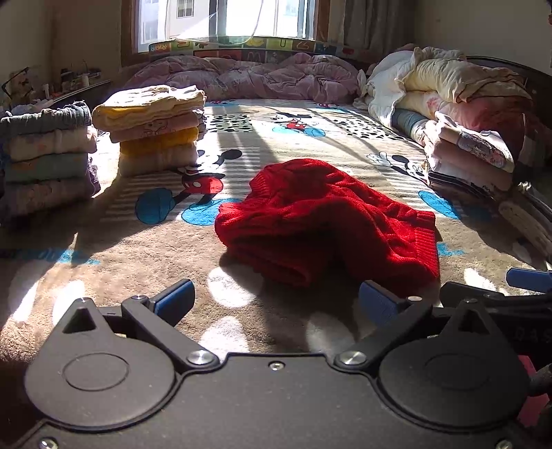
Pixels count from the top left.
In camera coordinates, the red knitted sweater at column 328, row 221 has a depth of 0.327 m.
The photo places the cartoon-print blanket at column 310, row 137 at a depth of 0.803 m.
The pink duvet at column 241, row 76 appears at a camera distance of 1.413 m.
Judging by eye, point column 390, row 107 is 1.039 m from the camera.
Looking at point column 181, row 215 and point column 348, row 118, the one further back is point column 348, row 118.
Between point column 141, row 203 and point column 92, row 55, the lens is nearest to point column 141, row 203.
